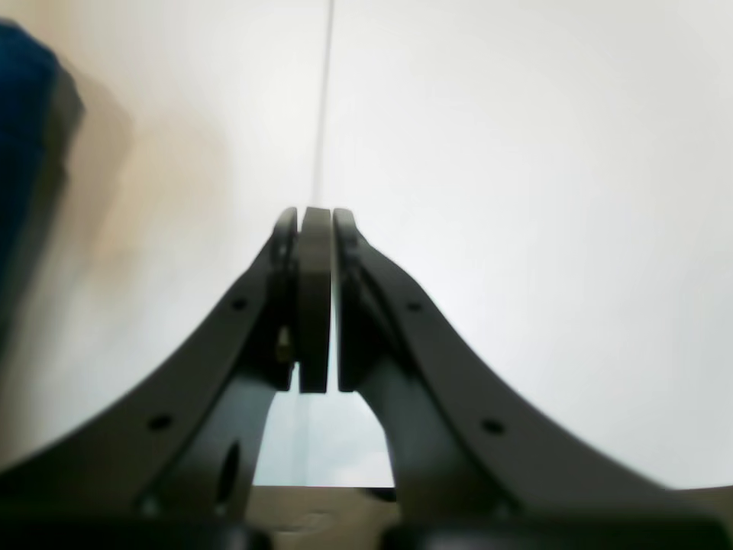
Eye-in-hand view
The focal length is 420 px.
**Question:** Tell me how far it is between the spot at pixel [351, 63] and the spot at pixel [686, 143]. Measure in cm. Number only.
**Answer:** 18.1

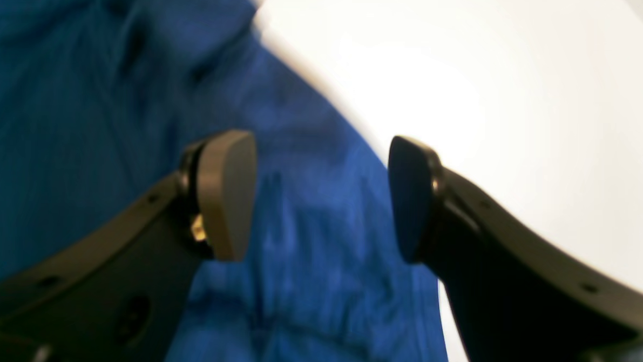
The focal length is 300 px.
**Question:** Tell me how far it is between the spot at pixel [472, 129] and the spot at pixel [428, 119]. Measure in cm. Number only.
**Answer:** 4.3

